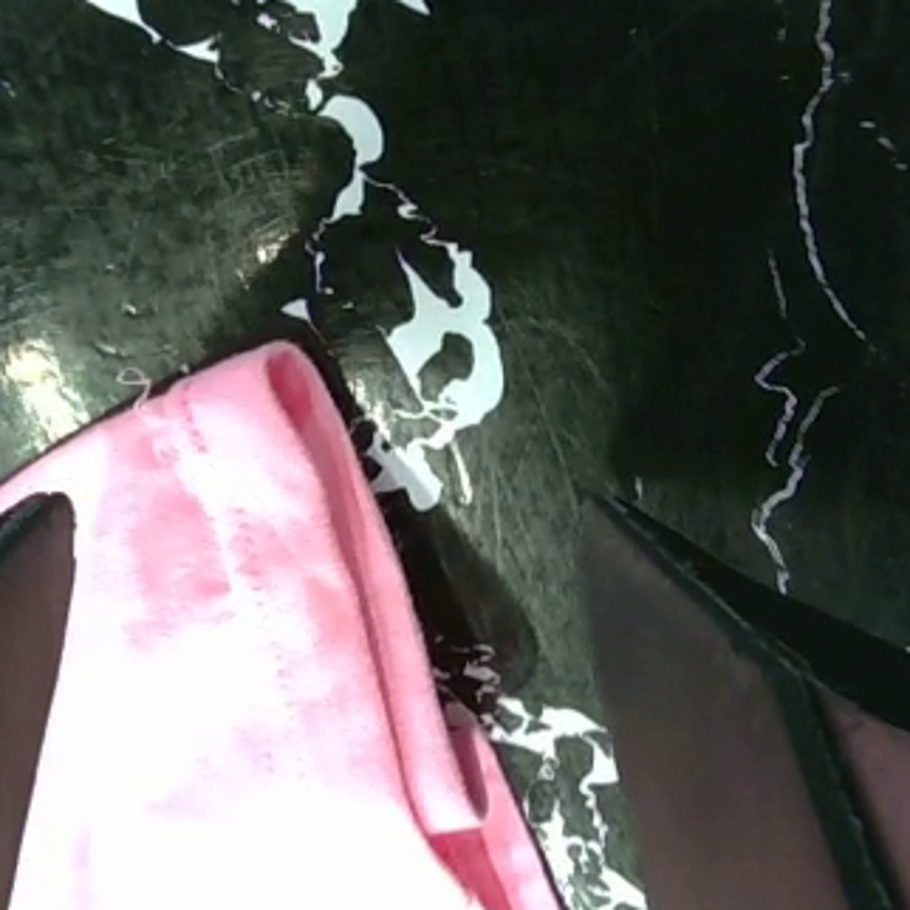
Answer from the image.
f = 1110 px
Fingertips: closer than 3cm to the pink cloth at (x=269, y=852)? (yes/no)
No.

